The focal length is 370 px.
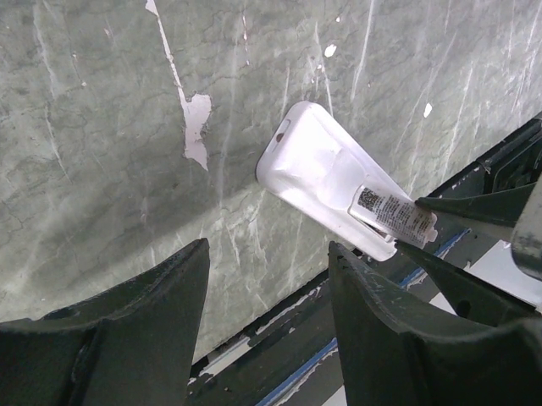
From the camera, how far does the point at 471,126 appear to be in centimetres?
30.2

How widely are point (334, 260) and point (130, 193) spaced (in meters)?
0.086

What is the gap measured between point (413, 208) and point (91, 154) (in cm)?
17.0

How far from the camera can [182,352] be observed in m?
0.111

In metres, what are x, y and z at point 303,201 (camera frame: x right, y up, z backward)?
(0.017, 0.001, -0.188)

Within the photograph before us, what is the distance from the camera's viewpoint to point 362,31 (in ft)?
0.645

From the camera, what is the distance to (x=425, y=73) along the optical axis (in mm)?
241

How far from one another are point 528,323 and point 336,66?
0.595 feet

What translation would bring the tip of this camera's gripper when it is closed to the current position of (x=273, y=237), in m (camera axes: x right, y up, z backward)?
(0.003, -0.001, -0.057)

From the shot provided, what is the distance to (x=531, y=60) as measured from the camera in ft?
1.084

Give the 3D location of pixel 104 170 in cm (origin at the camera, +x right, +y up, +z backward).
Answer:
(-6.4, 1.3, -14.3)

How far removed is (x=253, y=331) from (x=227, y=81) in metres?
0.146

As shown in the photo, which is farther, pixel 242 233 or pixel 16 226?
pixel 242 233

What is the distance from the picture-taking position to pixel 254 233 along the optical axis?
0.648 feet

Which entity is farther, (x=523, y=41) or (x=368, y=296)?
(x=523, y=41)

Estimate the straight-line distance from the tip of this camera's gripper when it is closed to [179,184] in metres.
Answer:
0.049

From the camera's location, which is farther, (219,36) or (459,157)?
(459,157)

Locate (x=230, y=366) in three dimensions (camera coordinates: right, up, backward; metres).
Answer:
(-0.024, -0.098, -0.219)

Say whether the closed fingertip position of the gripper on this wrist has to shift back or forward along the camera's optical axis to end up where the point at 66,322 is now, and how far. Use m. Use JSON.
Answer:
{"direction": "back", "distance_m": 0.081}

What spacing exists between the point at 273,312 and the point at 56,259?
13.0 cm

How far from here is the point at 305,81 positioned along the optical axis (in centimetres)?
18.5

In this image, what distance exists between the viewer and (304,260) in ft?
0.751

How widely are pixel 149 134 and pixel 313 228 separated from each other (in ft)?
0.379

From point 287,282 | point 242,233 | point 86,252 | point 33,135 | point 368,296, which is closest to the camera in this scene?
point 368,296

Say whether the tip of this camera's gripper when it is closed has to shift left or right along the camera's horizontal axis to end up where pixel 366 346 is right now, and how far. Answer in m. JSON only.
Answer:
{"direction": "right", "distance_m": 0.023}

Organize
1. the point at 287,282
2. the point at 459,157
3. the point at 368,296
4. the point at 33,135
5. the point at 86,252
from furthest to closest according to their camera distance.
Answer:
the point at 459,157 > the point at 287,282 > the point at 86,252 > the point at 33,135 > the point at 368,296

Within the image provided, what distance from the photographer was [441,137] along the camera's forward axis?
27.8cm
